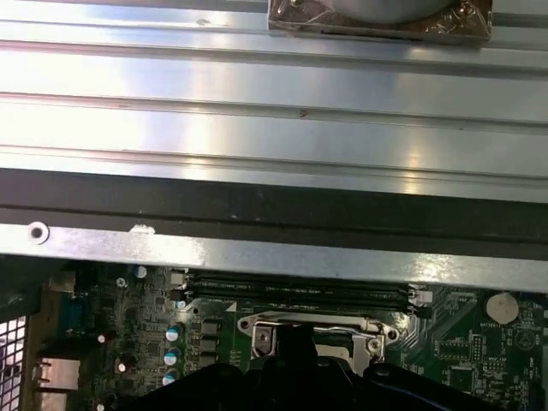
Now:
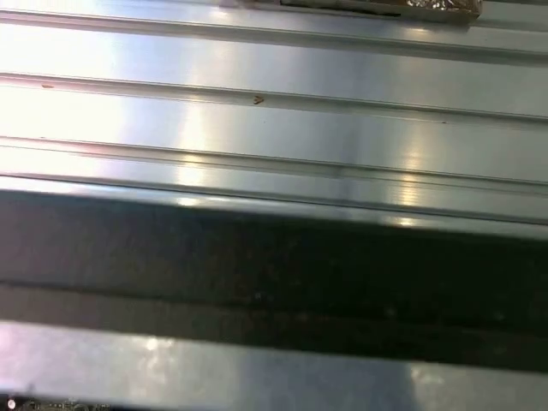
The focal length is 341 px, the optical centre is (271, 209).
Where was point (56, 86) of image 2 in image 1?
[129, 106]
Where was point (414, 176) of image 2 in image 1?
[438, 176]
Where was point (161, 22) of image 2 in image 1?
[219, 50]
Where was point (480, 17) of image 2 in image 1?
[491, 40]
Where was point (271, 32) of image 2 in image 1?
[312, 57]
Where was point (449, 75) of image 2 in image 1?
[465, 90]
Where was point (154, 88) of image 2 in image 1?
[215, 106]
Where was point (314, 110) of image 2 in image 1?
[351, 121]
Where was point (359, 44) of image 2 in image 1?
[387, 65]
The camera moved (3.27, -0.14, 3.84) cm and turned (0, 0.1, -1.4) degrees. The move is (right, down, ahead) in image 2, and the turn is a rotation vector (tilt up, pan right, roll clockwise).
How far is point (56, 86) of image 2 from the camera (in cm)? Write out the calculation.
Match in image 1: (129, 106)
Lens distortion: small
Without the rotation = (129, 106) rotated by (0, -0.1, 1.4) degrees = (131, 102)
Shift in x = 131 - 56 = 75 px
Pixels from centre = 131 - 271 = -140 px
Depth = (focal length * move right - pixels from centre * move ahead) / shift = (341 * 3.27 - (-140) * 3.84) / 75 = (1115.07 - (-537.6)) / 75 = 1652.67 / 75 = 22.0 cm
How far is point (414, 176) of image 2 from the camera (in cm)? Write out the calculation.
Match in image 1: (438, 176)
Lens distortion: small
Without the rotation = (438, 176) rotated by (0, -0.1, 1.4) degrees = (438, 180)
Shift in x = 438 - 414 = 24 px
Pixels from centre = 438 - 271 = 167 px
Depth = (focal length * move right - pixels from centre * move ahead) / shift = (341 * 3.27 - 167 * 3.84) / 24 = (1115.07 - 641.28) / 24 = 473.79 / 24 = 19.7 cm
